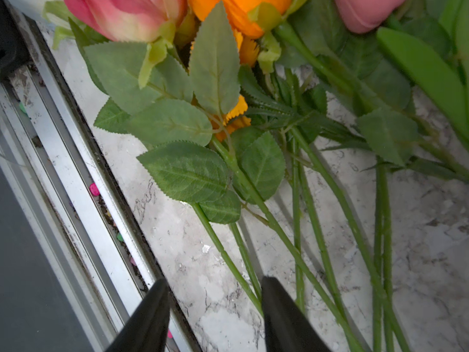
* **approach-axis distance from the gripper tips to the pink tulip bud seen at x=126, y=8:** 64 mm
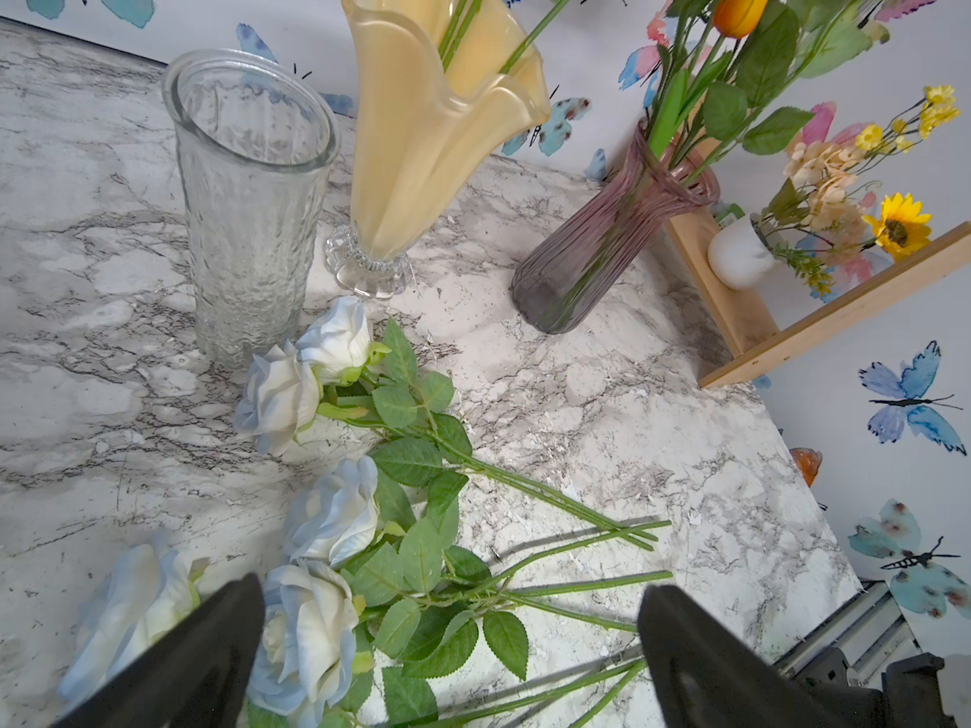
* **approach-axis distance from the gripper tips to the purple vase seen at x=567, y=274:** 363 mm
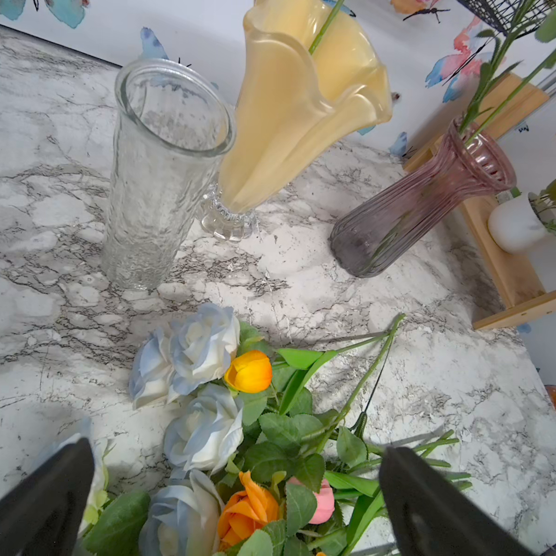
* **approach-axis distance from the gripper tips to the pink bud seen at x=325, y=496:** 87 mm
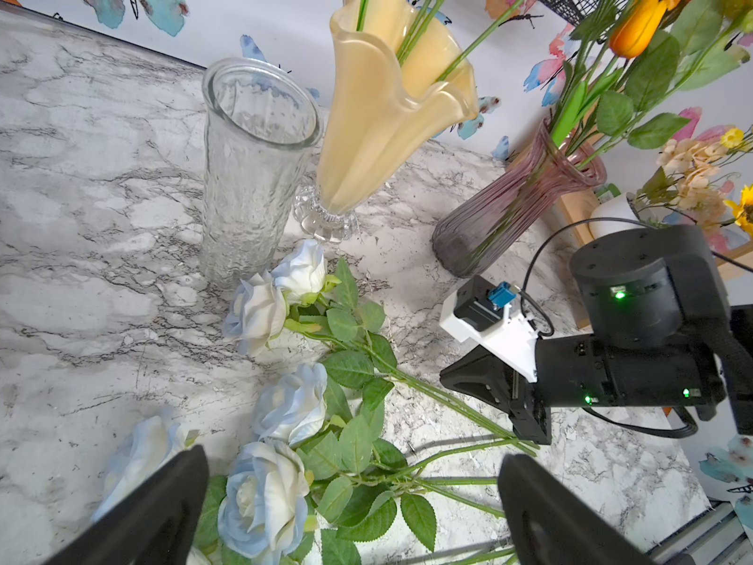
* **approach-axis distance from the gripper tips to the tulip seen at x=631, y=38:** 319 mm
